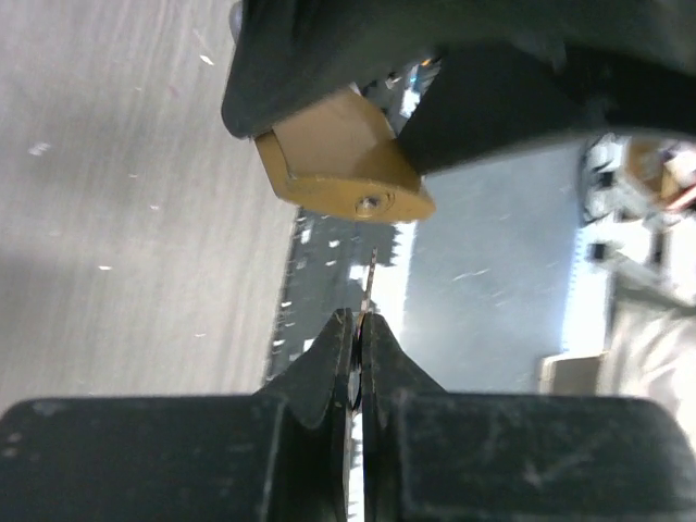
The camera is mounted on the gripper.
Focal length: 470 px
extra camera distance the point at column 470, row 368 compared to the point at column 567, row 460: 492 mm
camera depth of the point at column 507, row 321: 566 mm
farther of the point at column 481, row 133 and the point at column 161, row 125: The point at column 161, row 125
